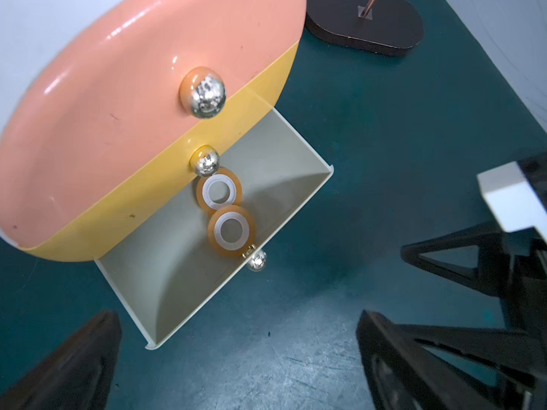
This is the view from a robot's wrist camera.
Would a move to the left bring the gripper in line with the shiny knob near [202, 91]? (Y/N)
Y
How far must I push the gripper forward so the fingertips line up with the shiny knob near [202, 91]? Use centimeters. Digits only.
5.7
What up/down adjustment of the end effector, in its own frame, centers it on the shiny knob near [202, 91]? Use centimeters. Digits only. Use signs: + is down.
-7.2
